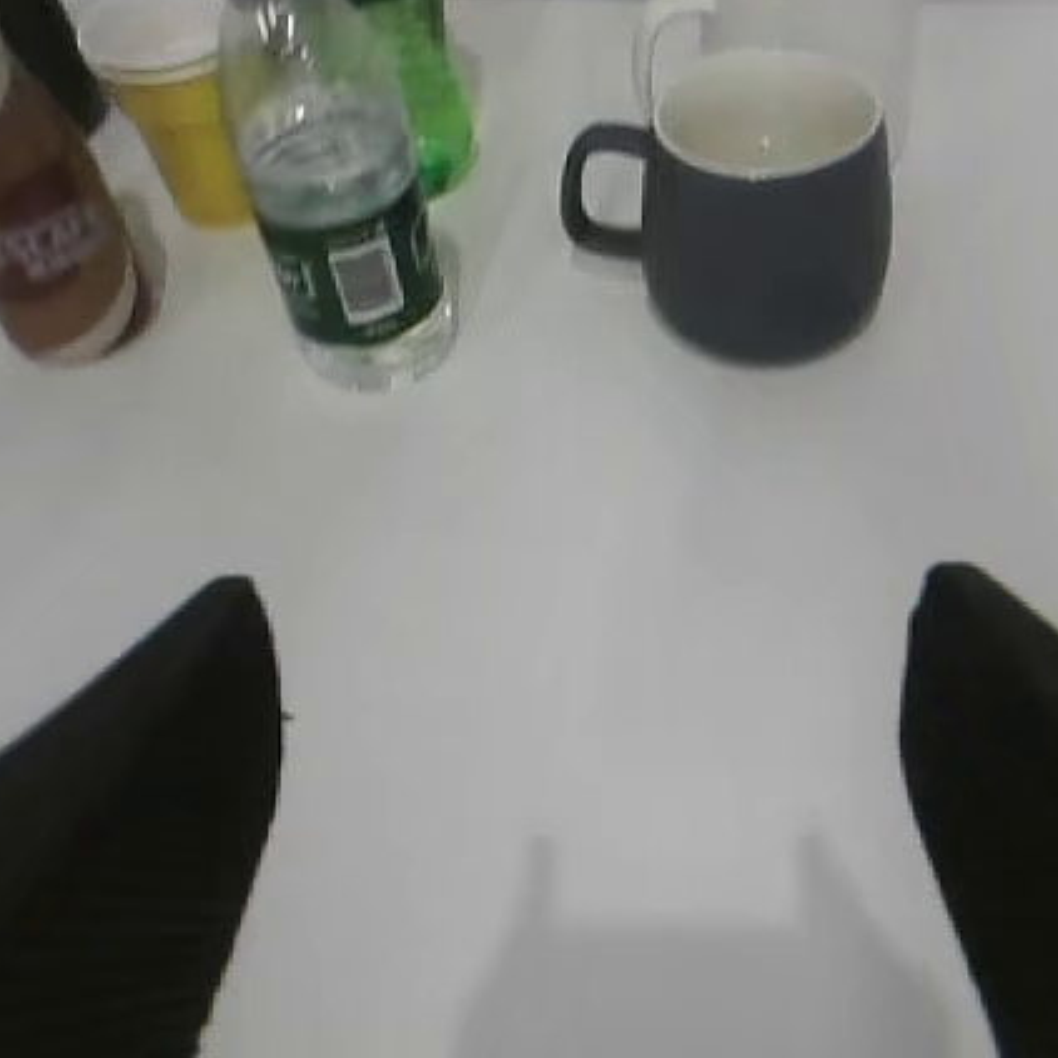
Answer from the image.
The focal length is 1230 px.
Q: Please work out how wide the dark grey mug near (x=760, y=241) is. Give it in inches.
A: 4.6 inches
